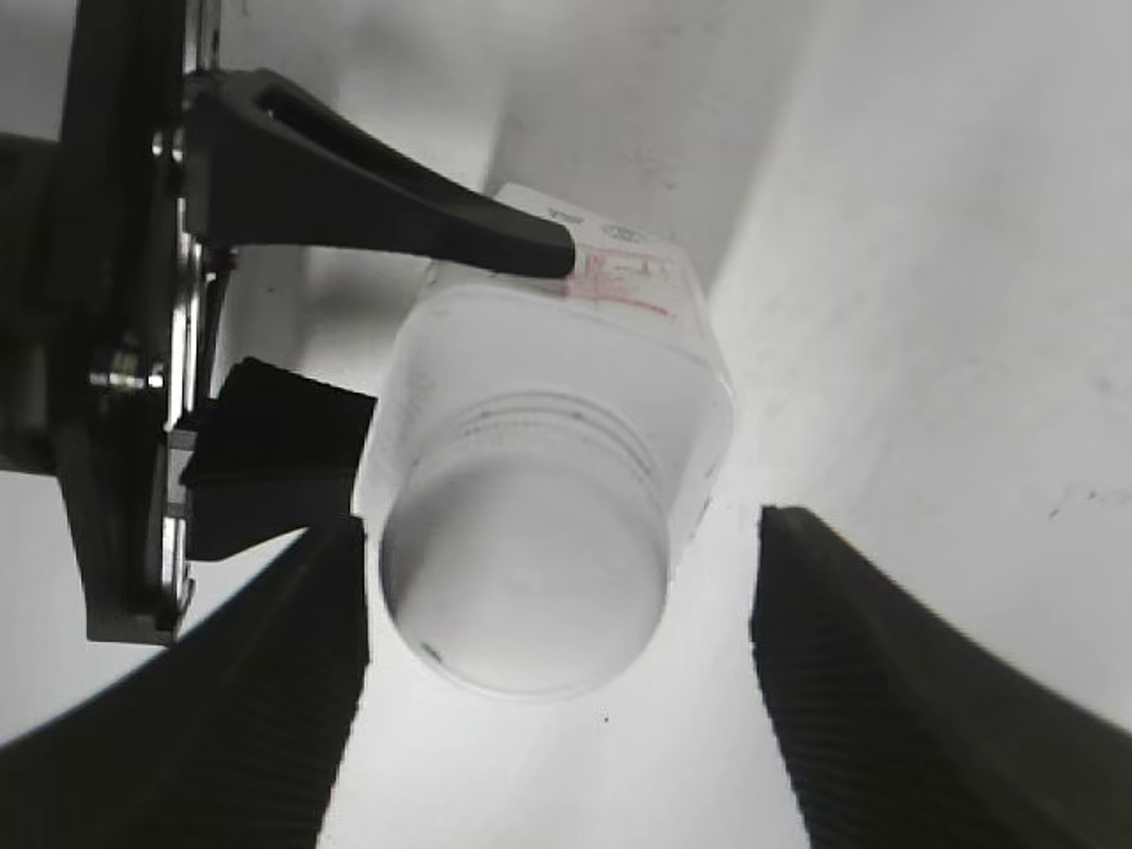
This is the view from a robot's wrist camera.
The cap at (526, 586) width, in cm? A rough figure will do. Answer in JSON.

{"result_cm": 4}

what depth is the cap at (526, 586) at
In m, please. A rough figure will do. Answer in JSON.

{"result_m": 0.12}

